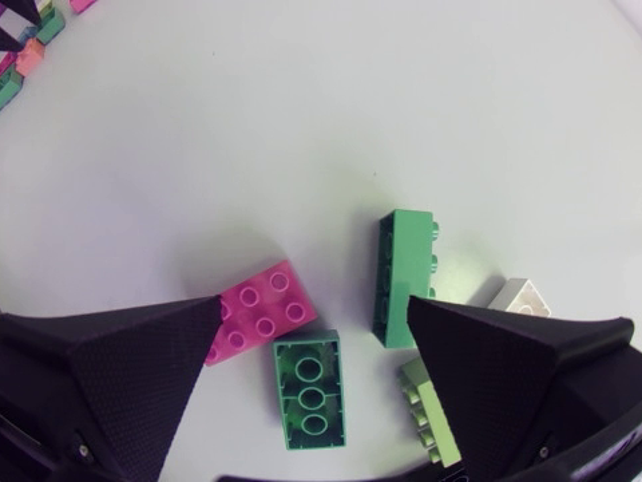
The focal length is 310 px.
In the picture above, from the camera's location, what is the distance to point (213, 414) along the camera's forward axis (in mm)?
154

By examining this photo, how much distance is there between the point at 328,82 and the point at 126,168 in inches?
5.48

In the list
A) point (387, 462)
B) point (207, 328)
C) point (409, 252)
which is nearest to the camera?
point (207, 328)

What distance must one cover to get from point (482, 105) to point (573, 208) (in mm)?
104

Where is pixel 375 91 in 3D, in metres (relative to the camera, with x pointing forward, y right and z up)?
(0.169, 0.033, 0.091)

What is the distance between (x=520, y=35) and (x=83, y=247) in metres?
0.383

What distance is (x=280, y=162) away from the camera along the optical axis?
0.539 ft

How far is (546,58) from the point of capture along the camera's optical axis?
177 millimetres

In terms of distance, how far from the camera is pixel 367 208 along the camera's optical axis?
164mm

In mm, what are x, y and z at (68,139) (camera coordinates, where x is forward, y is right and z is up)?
(162, -191, 73)

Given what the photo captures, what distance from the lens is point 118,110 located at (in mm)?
165

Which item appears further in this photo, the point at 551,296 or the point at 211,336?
the point at 551,296

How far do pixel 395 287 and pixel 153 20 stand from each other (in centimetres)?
26.3

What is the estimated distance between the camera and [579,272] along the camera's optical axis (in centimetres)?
16.5

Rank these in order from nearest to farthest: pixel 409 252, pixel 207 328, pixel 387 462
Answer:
pixel 207 328
pixel 409 252
pixel 387 462

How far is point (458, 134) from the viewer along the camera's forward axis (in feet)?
0.552

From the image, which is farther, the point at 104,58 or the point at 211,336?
the point at 104,58

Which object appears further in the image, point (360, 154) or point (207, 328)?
point (360, 154)

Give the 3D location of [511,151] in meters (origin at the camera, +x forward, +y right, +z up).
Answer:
(0.169, 0.128, 0.058)

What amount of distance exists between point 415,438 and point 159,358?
0.162 meters

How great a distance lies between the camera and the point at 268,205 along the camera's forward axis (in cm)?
16.3

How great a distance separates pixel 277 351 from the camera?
13.6cm

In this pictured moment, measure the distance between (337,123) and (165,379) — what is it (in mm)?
153
